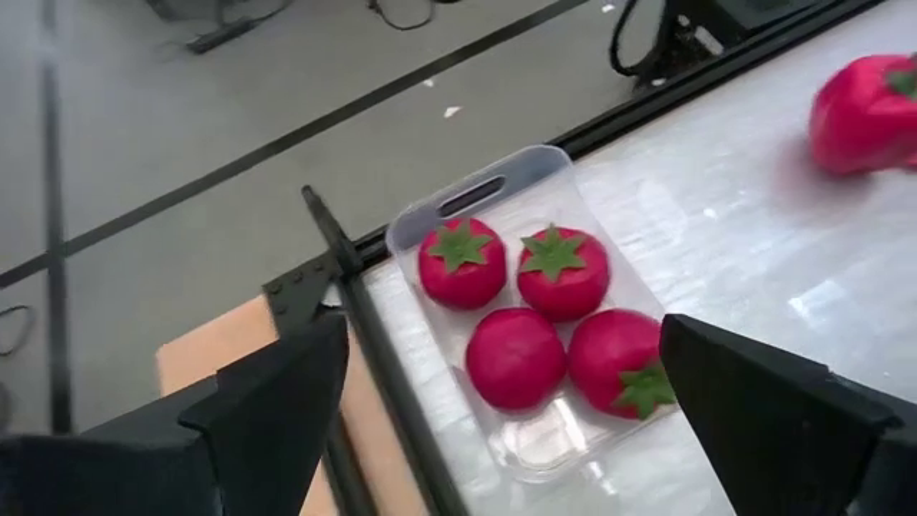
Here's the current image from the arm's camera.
Give the red pepper's location relative to the fingertip point as (x, y, z) in centimeters; axes follow the camera with x right, y up, z backward. Answer: 26.3, 12.3, -20.2
